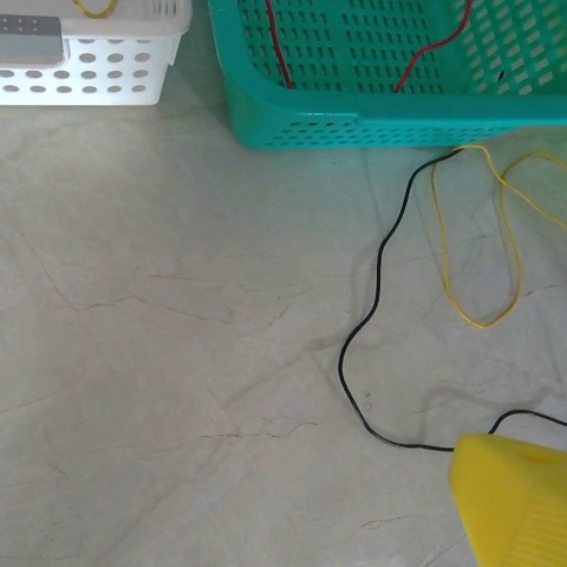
**Question:** If the wrist turned the camera away from the white basket at column 117, row 58, would it be turning left or right?
**Answer:** right

**Question:** For someone facing the lens head-on, which arm, right or left, could reach the teal basket at column 523, row 65 without crossing their body?
**Answer:** left

